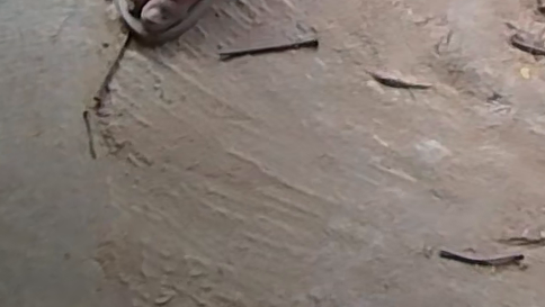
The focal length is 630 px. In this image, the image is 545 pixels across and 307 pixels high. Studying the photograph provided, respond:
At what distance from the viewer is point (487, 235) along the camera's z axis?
55.3cm

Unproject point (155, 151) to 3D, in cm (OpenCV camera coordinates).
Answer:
(-10.9, -0.2, 59.2)

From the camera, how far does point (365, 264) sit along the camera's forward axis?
54.8 cm

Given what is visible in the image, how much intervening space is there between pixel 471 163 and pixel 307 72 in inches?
7.07

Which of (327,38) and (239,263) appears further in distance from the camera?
(327,38)

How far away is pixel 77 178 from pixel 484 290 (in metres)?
0.379

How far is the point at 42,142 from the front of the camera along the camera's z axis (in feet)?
1.970

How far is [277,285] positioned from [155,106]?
206mm

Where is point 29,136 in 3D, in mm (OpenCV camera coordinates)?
(-229, -16, 603)

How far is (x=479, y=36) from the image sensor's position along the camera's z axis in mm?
621

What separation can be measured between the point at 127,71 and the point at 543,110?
402mm

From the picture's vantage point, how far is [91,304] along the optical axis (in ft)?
1.784

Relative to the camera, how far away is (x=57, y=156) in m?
0.597

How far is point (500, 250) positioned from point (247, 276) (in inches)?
8.81

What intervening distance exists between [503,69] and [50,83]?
0.444 meters

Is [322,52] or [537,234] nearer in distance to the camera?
[537,234]

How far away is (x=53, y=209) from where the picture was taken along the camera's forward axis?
57.8 cm

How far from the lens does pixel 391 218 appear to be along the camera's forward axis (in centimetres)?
56.3

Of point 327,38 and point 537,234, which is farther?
point 327,38

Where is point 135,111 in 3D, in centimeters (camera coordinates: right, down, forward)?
(-13.0, -4.0, 60.5)

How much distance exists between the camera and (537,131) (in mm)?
585
